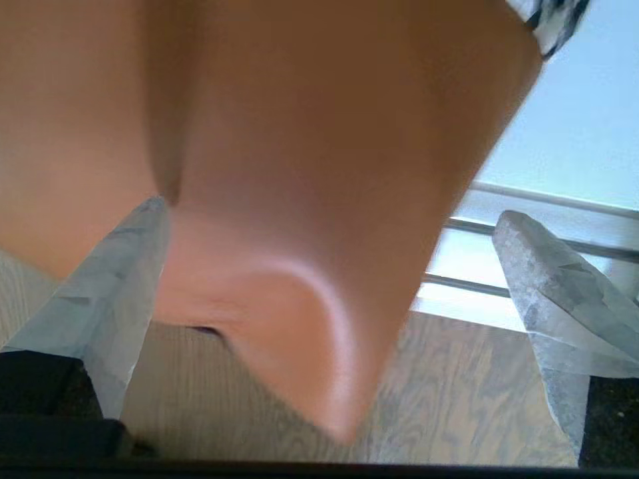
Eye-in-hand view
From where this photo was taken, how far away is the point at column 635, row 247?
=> 25.9 centimetres.
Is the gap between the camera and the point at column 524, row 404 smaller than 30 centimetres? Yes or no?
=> No.
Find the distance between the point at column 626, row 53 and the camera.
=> 21.1 centimetres.
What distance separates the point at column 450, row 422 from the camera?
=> 41.6 centimetres.
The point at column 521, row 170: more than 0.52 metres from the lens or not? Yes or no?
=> No.
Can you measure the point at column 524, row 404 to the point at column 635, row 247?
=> 20.6 centimetres.
